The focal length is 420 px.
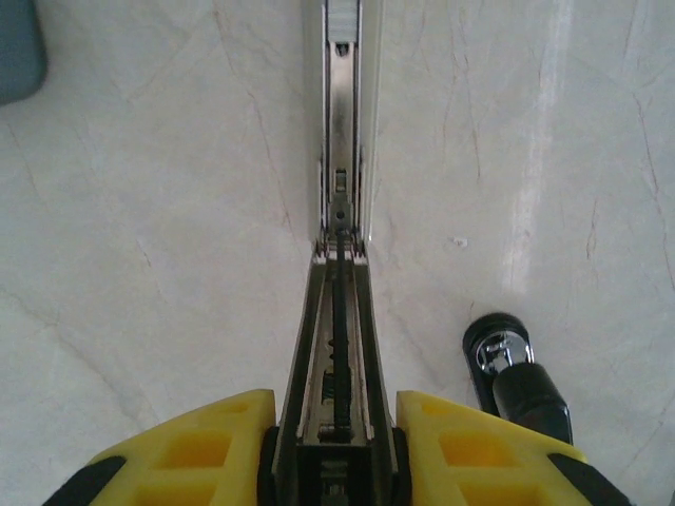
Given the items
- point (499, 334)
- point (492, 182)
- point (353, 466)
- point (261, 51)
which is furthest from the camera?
point (499, 334)

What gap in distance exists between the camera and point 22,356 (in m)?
0.243

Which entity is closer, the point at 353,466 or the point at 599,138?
the point at 353,466

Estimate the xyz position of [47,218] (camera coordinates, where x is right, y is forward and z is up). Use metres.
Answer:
(-0.148, 0.214, 0.019)

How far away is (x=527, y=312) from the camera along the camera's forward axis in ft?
0.773

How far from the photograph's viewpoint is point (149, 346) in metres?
0.242

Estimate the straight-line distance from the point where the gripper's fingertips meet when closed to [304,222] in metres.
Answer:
0.134

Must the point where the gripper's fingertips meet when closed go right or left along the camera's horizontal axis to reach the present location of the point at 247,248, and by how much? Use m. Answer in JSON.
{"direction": "left", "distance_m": 0.046}

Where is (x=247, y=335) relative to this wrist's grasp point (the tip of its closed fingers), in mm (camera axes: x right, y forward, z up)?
(-49, 147, -12)

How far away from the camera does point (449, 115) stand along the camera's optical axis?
198mm

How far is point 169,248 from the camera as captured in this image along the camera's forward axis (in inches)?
8.66

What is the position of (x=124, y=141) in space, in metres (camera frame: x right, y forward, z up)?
(-0.101, 0.201, 0.055)

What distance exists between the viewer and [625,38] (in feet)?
0.610

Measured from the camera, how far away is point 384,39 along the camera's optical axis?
0.609 feet

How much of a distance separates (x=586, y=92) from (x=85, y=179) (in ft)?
0.814

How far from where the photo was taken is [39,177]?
0.206 m

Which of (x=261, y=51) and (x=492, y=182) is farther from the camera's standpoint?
(x=492, y=182)

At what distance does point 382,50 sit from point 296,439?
172mm

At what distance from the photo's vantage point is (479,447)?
7.0cm

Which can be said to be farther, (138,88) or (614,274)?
(614,274)

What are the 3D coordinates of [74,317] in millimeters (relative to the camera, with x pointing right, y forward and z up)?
(-147, 234, -36)

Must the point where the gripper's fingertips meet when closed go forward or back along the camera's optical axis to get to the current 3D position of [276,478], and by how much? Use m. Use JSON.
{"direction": "back", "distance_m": 0.027}

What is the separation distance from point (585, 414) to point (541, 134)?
0.598 feet

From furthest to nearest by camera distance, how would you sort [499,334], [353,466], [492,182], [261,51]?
[499,334], [492,182], [261,51], [353,466]

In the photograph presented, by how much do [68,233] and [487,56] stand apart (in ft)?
0.745

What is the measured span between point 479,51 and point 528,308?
14.0 centimetres

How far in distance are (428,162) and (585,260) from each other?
0.344ft
